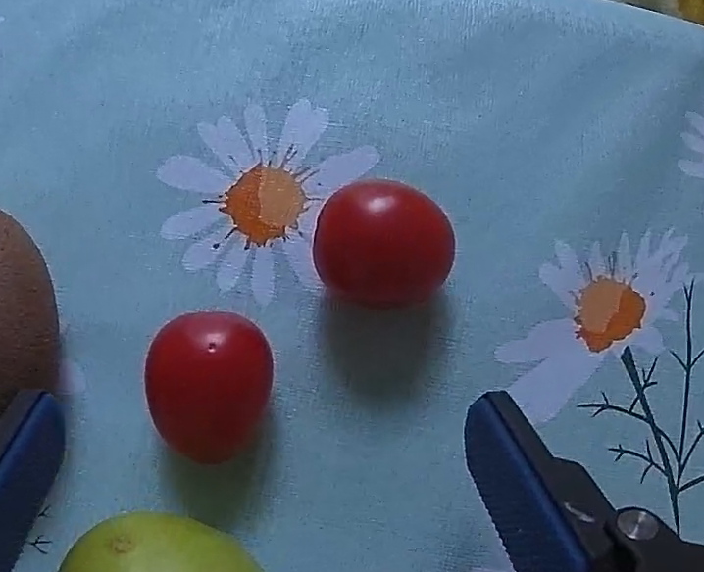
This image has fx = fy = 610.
[request] Can you estimate how far the surface at (679,246) is from the surface at (73,519)?
(1) 32 cm
(2) 18 cm
[reply] (2) 18 cm
[request] Can you estimate how far the surface at (515,527) is from the surface at (106,457)?
(1) 10 cm
(2) 6 cm
(3) 3 cm
[reply] (1) 10 cm
[request] Can you estimate how far the surface at (146,433) is from the surface at (491,155)?
(1) 12 cm
(2) 19 cm
[reply] (1) 12 cm
[request] More than 40 cm between the camera and the surface at (679,246)?
(1) No
(2) Yes
[reply] (1) No
